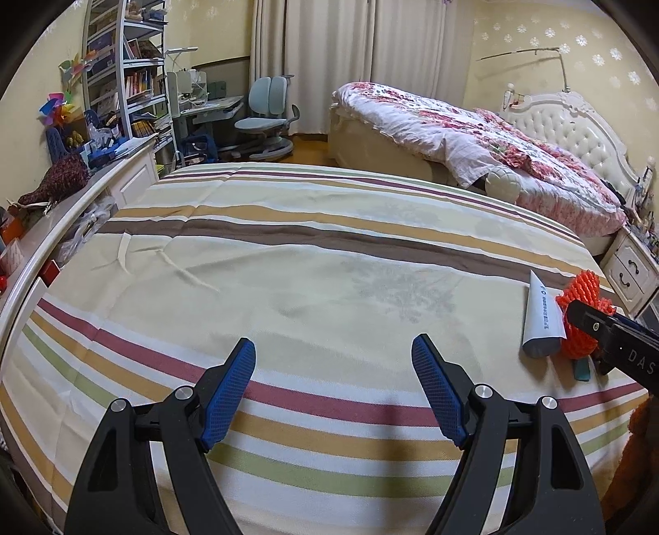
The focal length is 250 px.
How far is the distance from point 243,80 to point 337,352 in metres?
2.752

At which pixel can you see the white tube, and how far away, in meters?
(542,317), 0.139 meters

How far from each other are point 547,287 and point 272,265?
10.54 inches

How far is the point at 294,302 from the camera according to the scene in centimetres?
16.7

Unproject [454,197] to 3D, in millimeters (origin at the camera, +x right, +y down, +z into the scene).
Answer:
(165, -109, 305)

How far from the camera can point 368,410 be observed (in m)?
0.119

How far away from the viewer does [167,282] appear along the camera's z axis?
0.170m

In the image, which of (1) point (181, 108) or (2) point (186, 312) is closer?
(2) point (186, 312)

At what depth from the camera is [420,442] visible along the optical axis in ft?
0.346

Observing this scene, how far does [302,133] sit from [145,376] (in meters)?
2.782

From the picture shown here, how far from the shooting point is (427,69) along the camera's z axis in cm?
194.3

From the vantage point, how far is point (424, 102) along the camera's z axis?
1566 millimetres

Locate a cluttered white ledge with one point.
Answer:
[62, 214]

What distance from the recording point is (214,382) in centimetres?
7.8

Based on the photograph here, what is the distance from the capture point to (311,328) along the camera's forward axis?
15.4 cm

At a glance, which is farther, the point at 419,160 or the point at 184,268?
the point at 419,160

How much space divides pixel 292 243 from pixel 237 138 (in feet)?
8.417

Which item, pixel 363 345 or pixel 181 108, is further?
pixel 181 108

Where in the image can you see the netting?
(583,286)

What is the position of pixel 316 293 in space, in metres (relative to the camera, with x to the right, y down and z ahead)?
(-0.012, 0.011, 0.174)
